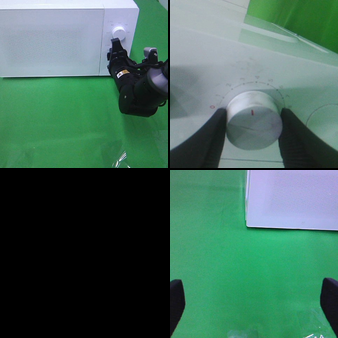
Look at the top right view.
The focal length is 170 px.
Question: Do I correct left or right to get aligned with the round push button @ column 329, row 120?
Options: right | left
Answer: right

